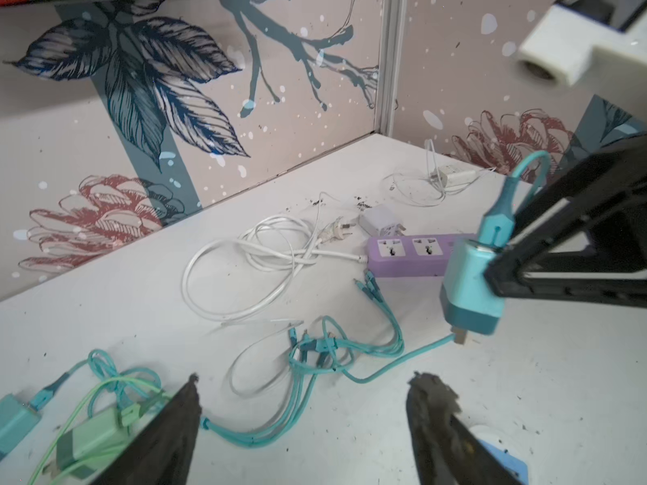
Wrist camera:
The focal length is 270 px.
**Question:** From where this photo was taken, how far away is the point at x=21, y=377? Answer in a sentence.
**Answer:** The depth of the point at x=21, y=377 is 29.6 centimeters.

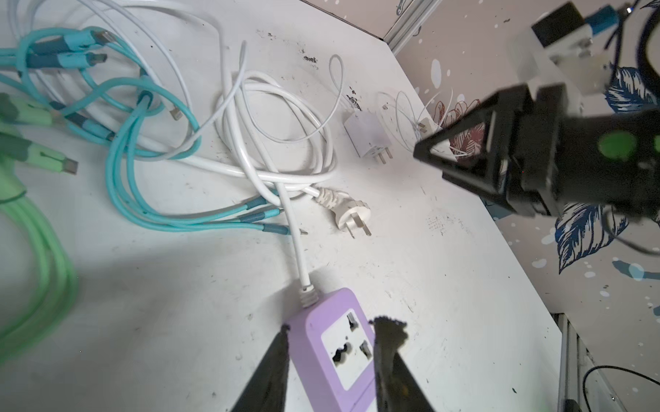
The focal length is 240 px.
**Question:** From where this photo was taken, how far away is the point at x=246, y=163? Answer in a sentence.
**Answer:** The depth of the point at x=246, y=163 is 16.8 centimeters.

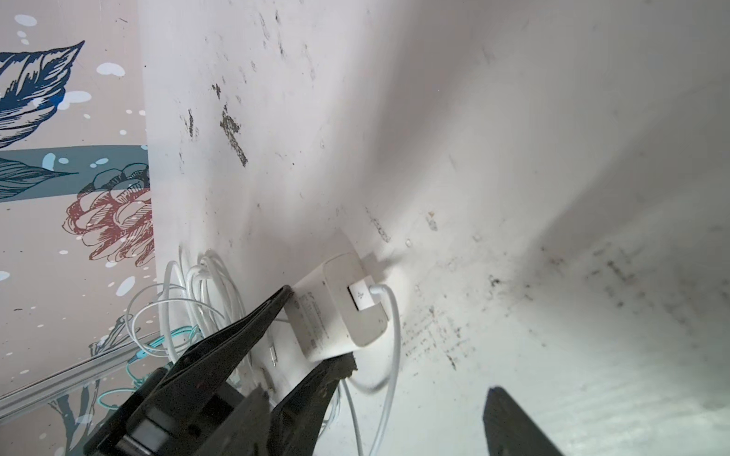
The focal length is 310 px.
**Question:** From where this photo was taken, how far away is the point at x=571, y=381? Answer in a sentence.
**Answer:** The depth of the point at x=571, y=381 is 10.7 centimeters.

